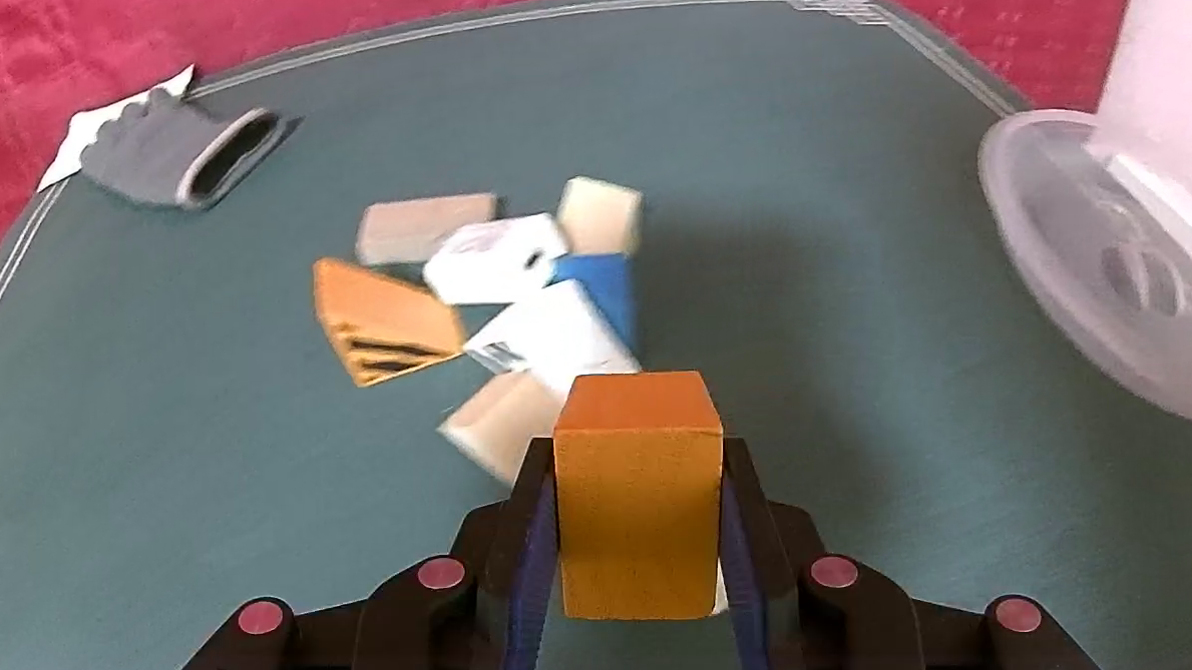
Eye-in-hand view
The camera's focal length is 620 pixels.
Turn the photo upside down with a half-turn. Is the white round lid at <1110, 243> then to the left or right of the white block at <502, 261>? Answer: left
To bring the blue block at <603, 274> horizontally closer to the white round lid at <1110, 243>, is moving it rightward in the image the wrong way? Answer: no
